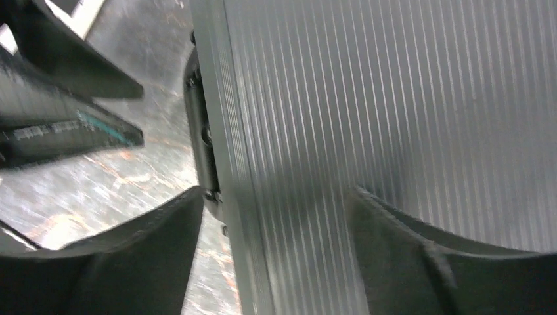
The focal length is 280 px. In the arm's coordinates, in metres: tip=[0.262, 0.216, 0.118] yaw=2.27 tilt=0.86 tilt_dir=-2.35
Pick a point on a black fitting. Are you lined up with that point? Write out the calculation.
Black fitting: at (200, 138)
Where the gripper would land if lowered straight down: (275, 188)
Error right in the picture ≈ -0.077 m
Error up in the picture ≈ 0.032 m
Picture right, in the arm's axes = (cos(yaw), sin(yaw)) = (cos(2.27), sin(2.27)) = (-0.644, 0.765)
Picture up, in the arm's axes = (-sin(yaw), cos(yaw)) = (-0.765, -0.644)
Move = error right * picture right + error up * picture up = -0.077 * (-0.644, 0.765) + 0.032 * (-0.765, -0.644) = (0.025, -0.080) m
Goal = tip + move = (0.262, 0.216) + (0.025, -0.080) = (0.287, 0.136) m
Length of the move = sqrt(0.025^2 + (-0.080)^2) = 0.084 m
Lined up (within 0.02 m)? 0.084 >= 0.02, so no
